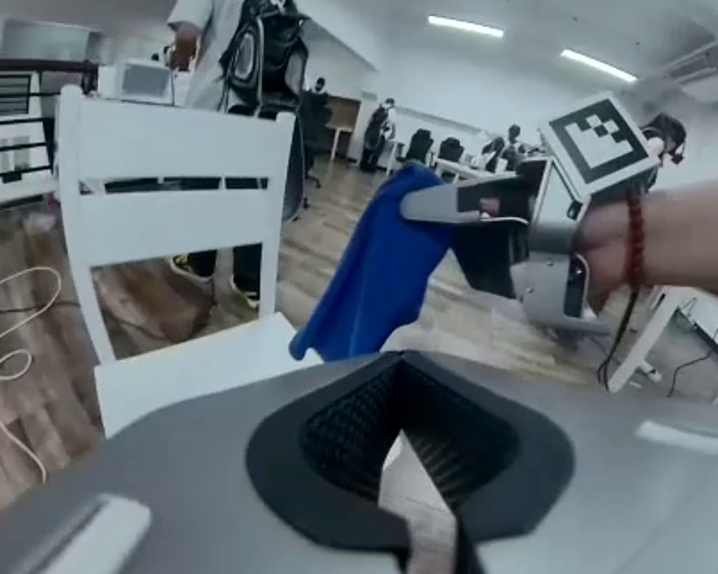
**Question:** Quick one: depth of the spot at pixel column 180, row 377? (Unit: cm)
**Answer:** 44.2

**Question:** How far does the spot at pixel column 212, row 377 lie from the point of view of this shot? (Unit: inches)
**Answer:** 18.2

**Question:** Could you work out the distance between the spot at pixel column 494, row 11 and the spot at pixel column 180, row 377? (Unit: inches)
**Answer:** 218.7

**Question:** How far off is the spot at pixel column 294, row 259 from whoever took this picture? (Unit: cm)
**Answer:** 170.4

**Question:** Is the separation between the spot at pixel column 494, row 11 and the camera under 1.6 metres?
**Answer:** No.

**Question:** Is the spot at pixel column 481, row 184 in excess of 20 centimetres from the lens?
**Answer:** No.

